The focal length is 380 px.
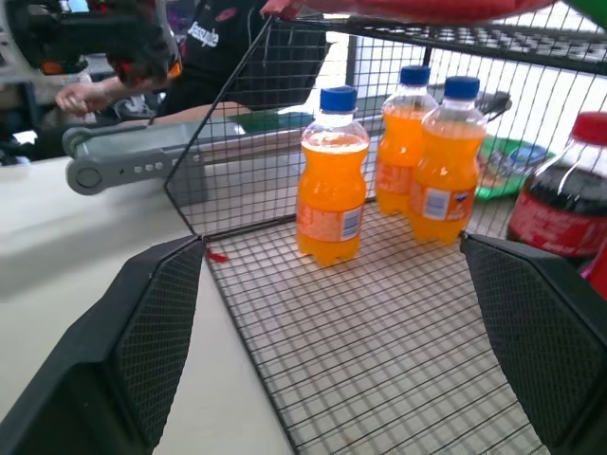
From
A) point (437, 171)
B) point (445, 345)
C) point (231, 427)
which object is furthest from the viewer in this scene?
point (437, 171)

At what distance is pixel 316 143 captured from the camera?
0.997 ft

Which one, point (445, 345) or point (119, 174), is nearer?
point (445, 345)

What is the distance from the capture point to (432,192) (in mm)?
351

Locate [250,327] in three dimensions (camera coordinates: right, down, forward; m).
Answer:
(-0.039, 0.081, 0.297)

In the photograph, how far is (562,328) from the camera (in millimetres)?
64

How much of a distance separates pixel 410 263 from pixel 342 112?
16.5cm

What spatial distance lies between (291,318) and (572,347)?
0.255 meters

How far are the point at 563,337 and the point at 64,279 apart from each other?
390mm

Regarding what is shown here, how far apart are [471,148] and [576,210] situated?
0.370 ft

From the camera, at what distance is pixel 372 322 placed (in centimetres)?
30.4

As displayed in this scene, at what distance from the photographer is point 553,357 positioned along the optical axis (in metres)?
0.066

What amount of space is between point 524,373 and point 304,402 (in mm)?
194

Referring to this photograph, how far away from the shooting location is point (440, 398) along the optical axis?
24.7cm

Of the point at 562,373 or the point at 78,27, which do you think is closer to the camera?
the point at 562,373

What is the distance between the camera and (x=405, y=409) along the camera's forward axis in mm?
240

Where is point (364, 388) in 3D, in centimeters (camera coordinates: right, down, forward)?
(4.5, 11.1, 25.3)

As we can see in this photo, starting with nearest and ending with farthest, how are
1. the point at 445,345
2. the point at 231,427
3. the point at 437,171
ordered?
the point at 231,427
the point at 445,345
the point at 437,171

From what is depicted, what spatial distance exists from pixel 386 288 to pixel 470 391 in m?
0.110

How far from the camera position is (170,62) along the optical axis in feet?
1.123

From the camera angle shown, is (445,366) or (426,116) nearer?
(445,366)

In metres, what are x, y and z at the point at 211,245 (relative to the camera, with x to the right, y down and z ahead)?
(-0.091, 0.020, 0.389)

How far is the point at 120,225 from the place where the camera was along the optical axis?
1.399 feet
